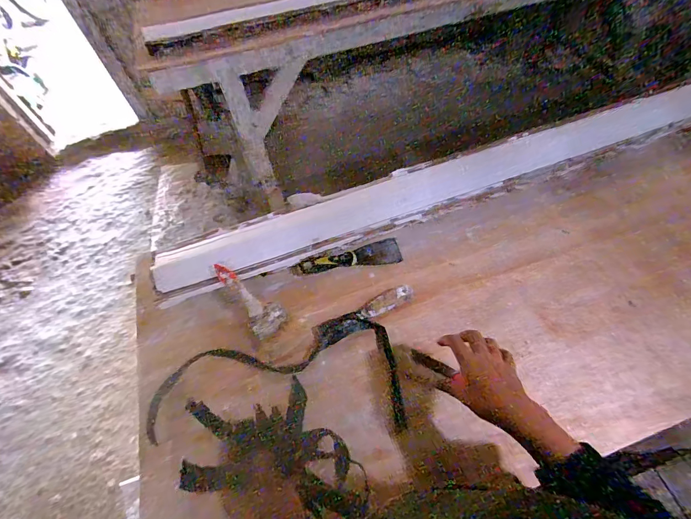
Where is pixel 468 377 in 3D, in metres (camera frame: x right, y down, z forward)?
(0.160, 0.153, 0.477)

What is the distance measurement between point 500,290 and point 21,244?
2.331 m

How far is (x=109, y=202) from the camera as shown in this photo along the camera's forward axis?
207.5cm

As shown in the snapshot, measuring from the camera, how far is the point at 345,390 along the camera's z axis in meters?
0.572

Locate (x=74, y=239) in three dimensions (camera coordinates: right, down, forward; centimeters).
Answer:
(-141.6, -10.2, 191.5)

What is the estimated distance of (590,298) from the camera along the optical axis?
0.635 metres

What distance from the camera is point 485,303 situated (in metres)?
0.652

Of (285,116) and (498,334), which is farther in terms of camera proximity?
(285,116)

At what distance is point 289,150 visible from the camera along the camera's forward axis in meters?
1.529

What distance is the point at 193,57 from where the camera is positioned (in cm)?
139.7

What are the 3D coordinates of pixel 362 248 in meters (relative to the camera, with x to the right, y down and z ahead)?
(0.033, -0.021, 0.709)

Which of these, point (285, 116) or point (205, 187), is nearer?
point (285, 116)

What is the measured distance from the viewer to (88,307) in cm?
167.4

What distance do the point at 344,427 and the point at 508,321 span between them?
32.5cm

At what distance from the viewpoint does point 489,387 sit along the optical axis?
45.9 cm

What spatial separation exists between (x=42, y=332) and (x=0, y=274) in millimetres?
482

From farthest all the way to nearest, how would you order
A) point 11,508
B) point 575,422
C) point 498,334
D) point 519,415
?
point 11,508 > point 498,334 > point 575,422 > point 519,415

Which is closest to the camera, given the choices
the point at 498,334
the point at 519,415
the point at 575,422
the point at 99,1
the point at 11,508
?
the point at 519,415

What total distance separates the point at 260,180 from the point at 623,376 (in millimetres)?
1438

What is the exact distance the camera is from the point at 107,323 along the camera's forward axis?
1575 mm

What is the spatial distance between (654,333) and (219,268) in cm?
72.4

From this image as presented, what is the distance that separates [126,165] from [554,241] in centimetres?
234.2

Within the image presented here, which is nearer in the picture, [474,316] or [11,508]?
[474,316]
